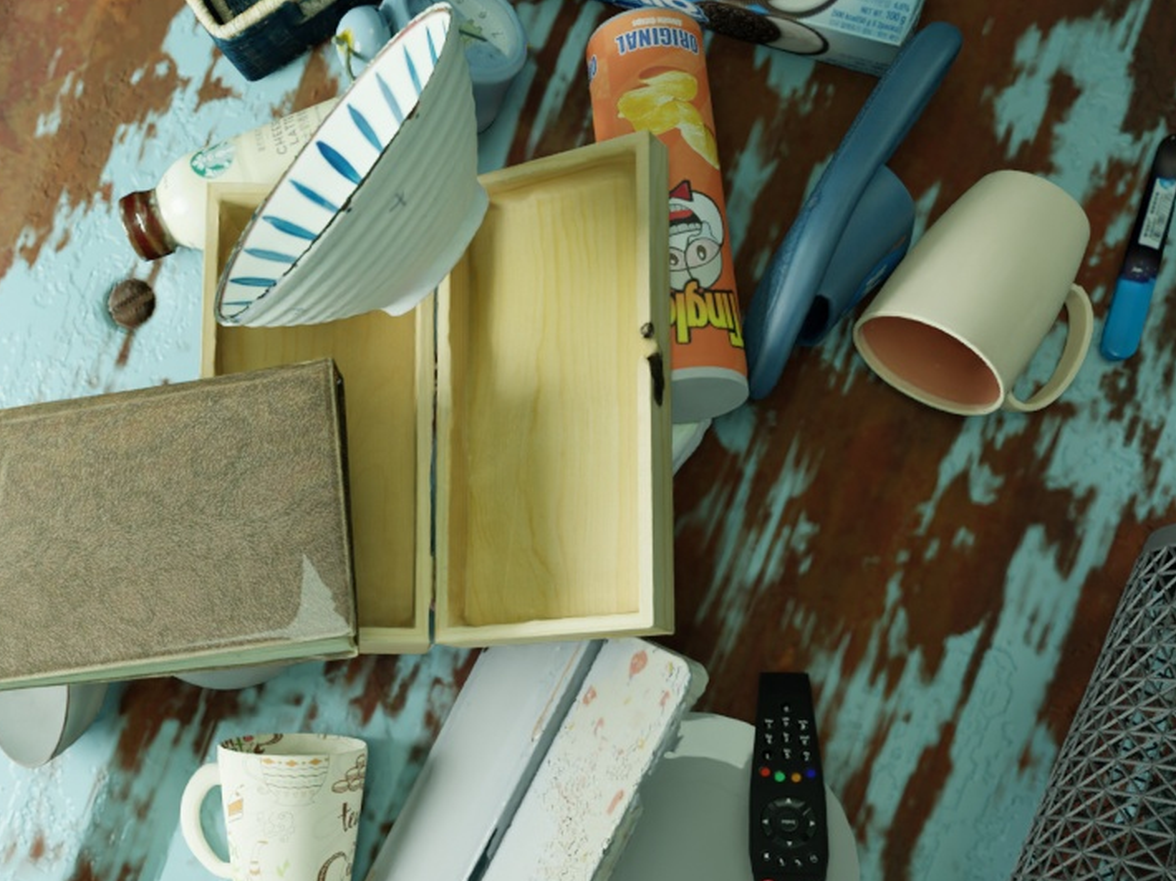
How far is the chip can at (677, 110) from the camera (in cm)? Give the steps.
Edges: (637, 9), (695, 423)
Physical size parallel to the image plane ≈ 21.9 cm
Size in pixels = √((695 − 637)² + (423 − 9)²) = 418 px
Focal length ≈ 1520 px
Distance from the camera = focal length × physical size ÷ size in pixels = 1520 × 21.9 ÷ 418 = 79.6 cm
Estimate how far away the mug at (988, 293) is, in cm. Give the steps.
Edges: (986, 174), (985, 415)
Physical size parallel to the image plane ≈ 12.3 cm
Size in pixels = √((986 − 985)² + (415 − 174)²) = 241 px
Distance from the camera = focal length × physical size ÷ size in pixels = 1520 × 12.3 ÷ 241 = 77.6 cm
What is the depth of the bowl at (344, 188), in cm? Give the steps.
Edges: (452, 8), (218, 322)
Physical size parallel to the image plane ≈ 18.4 cm
Size in pixels = √((452 − 218)² + (322 − 8)²) = 392 px
Distance from the camera = focal length × physical size ÷ size in pixels = 1520 × 18.4 ÷ 392 = 71.3 cm
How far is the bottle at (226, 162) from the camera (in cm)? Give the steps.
Edges: (128, 239), (334, 101)
Physical size parallel to the image plane ≈ 14.1 cm
Size in pixels = √((334 − 128)² + (239 − 101)²) = 248 px
Distance from the camera = focal length × physical size ÷ size in pixels = 1520 × 14.1 ÷ 248 = 86.4 cm
